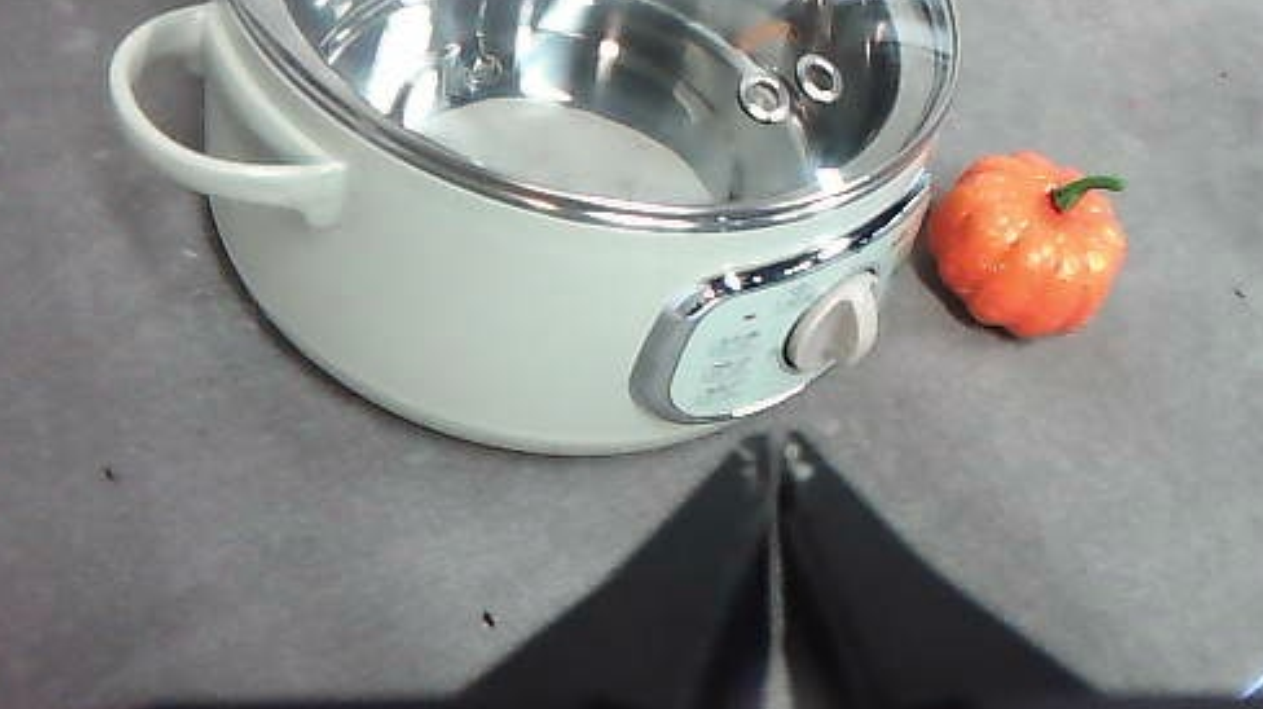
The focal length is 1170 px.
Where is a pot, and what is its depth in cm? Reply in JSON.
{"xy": [534, 260], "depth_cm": 31.1}
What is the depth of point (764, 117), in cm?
48.2
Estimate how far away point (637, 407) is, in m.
0.36
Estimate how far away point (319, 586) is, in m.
0.35
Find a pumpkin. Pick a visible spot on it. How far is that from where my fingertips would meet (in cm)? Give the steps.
Where the fingertips would meet: at (774, 471), depth ~ 13.3 cm
Pumpkin: at (1026, 244), depth ~ 47.9 cm
Forward = object depth - fingertip depth = 47.9 - 13.3 = 34.6 cm
Right of the fingertips ~ 10.3 cm
Down from the fingertips ~ -2.3 cm
Straight-line distance = sqrt(forward**2 + right**2 + down**2) = sqrt(34.6**2 + 10.3**2 + (-2.3)**2) = 36.2 cm
